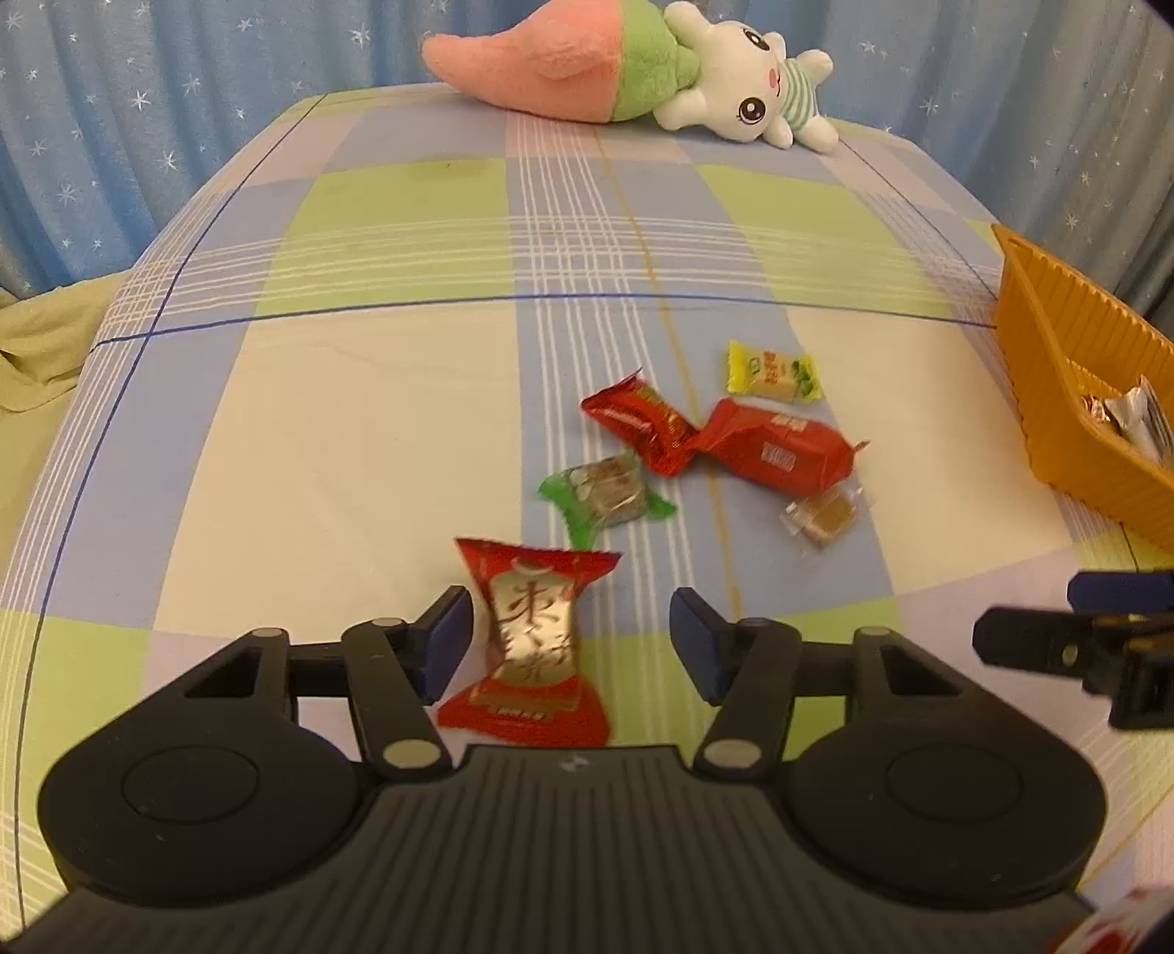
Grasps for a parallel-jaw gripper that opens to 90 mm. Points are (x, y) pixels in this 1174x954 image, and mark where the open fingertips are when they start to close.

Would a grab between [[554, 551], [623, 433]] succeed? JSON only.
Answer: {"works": false, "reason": "blocked"}

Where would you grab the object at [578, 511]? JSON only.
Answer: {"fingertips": [[577, 455], [613, 552]]}

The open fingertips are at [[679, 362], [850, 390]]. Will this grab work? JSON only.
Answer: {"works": true}

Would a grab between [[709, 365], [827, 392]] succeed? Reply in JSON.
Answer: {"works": true}

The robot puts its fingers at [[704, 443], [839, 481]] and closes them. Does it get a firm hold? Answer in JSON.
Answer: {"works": false, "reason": "finger_hits_object"}

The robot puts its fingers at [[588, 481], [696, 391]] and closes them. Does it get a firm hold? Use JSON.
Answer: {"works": false, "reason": "blocked"}

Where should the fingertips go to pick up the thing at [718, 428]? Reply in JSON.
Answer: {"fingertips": [[717, 506], [765, 396]]}

